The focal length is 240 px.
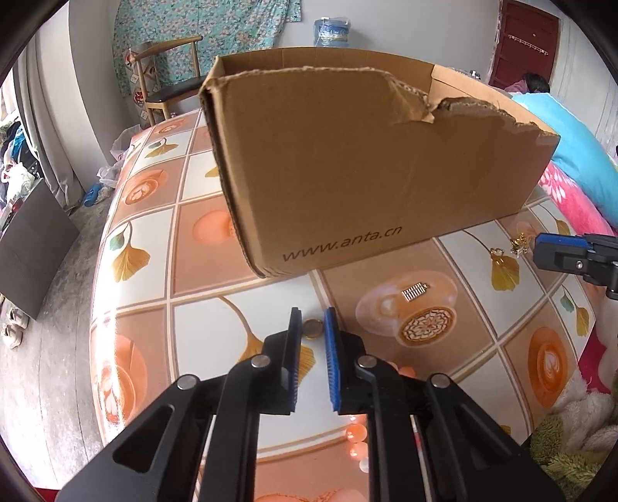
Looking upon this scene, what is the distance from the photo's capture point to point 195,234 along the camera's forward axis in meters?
0.166

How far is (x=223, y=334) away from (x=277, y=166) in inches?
3.68

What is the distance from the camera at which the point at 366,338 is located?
0.404 feet

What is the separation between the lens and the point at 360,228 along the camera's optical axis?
129mm

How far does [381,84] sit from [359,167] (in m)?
0.038

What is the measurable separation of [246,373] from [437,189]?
0.443ft

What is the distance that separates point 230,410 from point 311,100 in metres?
0.097

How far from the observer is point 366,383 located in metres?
0.073

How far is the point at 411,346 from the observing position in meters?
0.119

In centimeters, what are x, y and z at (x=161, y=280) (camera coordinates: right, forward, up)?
(-10.2, 14.0, -1.4)

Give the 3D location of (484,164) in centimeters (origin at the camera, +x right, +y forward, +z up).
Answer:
(11.2, 11.3, 6.2)

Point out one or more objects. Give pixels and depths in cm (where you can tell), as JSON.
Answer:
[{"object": "silver comb-shaped clip", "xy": [415, 291], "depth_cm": 14.0}, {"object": "wooden chair", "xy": [174, 90], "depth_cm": 79.2}, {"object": "torn cardboard box", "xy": [367, 166], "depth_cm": 9.4}, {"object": "patterned tablecloth", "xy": [200, 239], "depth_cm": 16.3}, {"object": "small gold ring", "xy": [312, 329]}]

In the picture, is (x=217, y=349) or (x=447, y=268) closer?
(x=217, y=349)

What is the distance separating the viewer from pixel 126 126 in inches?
42.62

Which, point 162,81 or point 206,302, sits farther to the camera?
point 162,81

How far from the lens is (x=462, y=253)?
159mm

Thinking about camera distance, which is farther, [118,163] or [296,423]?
[118,163]

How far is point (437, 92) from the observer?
9.76 inches
